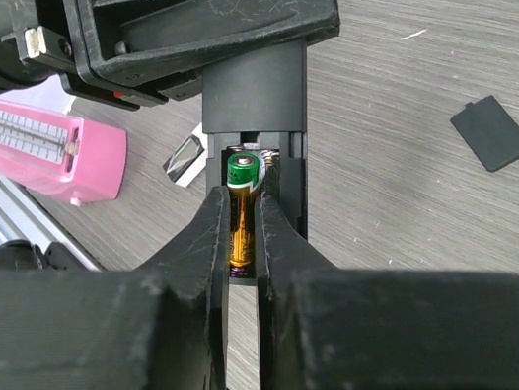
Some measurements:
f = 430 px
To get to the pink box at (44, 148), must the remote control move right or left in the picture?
Left
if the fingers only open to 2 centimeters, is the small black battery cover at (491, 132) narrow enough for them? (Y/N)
N
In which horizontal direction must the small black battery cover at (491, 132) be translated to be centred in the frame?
Left
